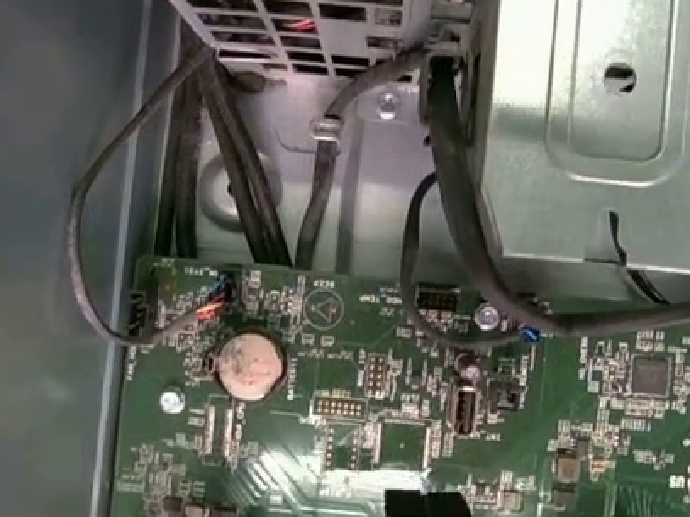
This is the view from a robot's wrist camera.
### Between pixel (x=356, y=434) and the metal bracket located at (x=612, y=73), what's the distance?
Roughly 13.2 cm.

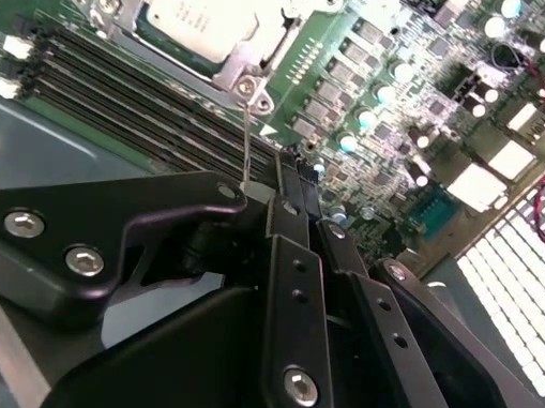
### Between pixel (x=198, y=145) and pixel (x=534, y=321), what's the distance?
Roughly 16.5 cm.

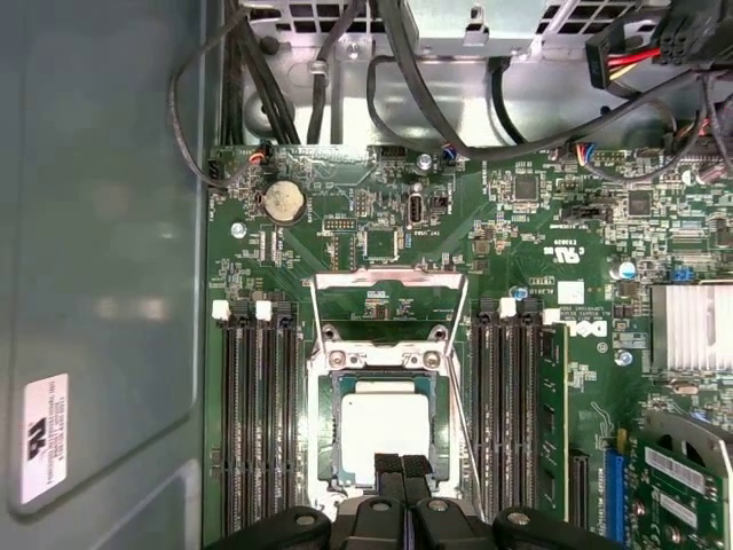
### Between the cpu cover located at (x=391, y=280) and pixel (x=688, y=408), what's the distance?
Roughly 16.3 cm.

